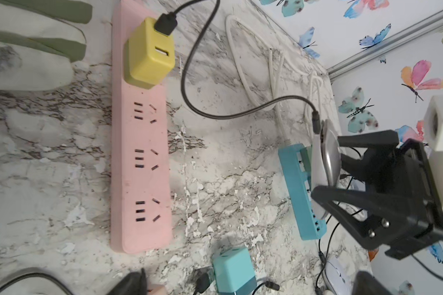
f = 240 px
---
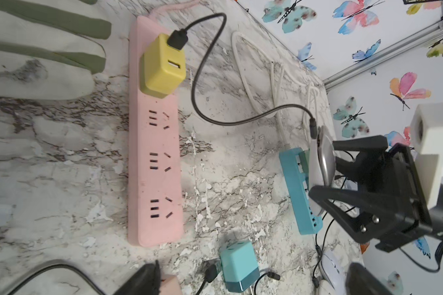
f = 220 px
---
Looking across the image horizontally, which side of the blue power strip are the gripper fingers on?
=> left
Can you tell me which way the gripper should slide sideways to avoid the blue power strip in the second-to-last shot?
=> left
